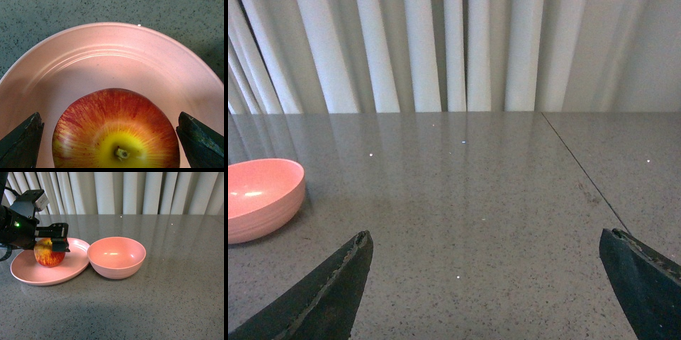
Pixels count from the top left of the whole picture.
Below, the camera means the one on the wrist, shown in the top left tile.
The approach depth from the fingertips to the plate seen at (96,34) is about 7.5 centimetres.
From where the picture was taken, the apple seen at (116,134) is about 8.2 centimetres away.
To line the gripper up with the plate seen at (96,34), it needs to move 0.5 centimetres to the left.
